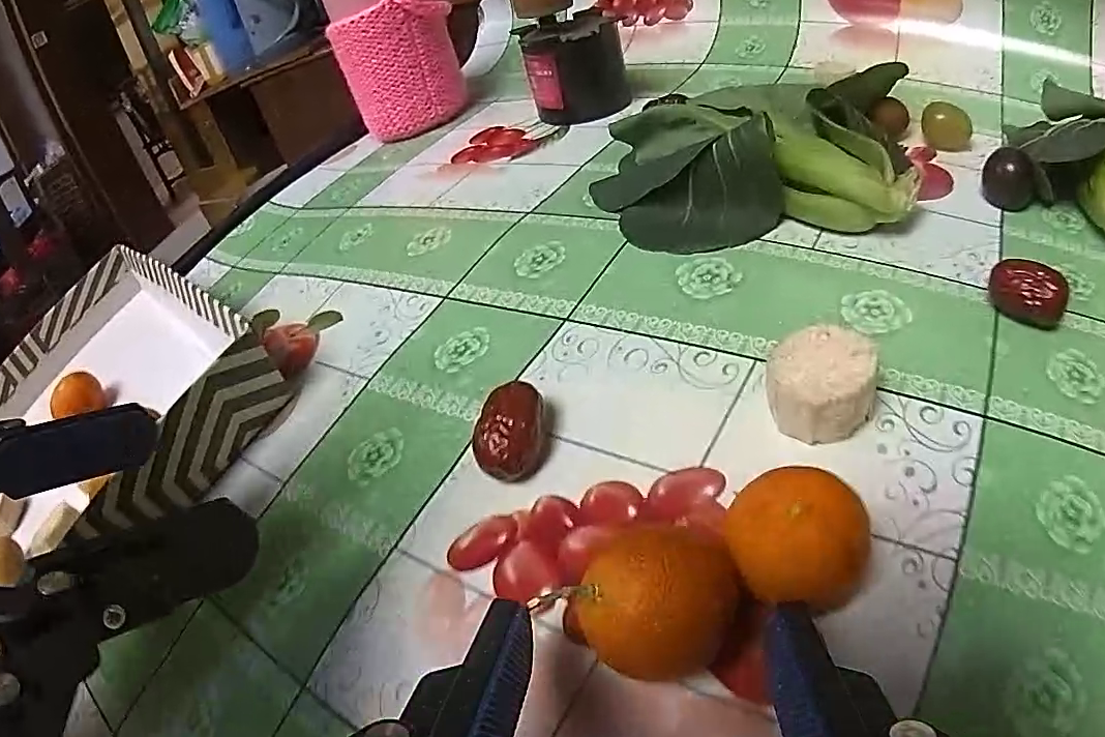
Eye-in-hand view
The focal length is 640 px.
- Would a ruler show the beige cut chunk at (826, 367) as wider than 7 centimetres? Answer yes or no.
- No.
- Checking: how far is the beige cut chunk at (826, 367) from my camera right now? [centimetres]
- Approximately 15.0 centimetres.
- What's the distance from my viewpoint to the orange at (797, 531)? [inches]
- Roughly 4.6 inches from the viewpoint.
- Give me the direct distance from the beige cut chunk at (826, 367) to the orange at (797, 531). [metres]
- About 0.051 metres.
